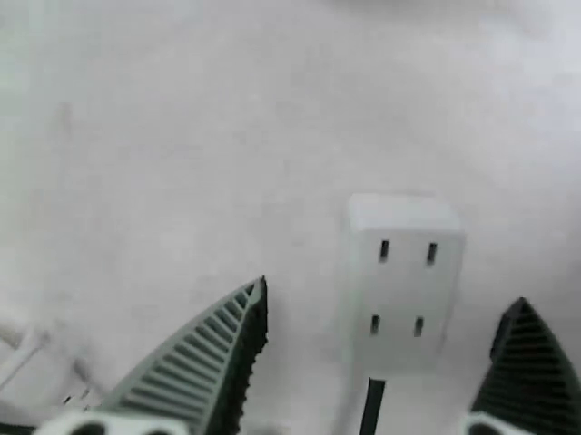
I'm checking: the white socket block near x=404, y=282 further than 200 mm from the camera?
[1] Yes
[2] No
[2]
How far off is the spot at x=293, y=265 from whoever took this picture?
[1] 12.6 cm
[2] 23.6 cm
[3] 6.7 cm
[1]
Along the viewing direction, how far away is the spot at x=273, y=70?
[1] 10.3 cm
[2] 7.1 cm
[1]
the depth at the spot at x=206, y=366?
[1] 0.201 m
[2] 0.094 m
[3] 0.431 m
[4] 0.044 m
[2]
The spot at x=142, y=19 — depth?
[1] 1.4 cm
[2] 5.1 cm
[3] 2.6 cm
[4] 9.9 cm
[4]
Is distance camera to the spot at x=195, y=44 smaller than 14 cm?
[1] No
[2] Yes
[2]
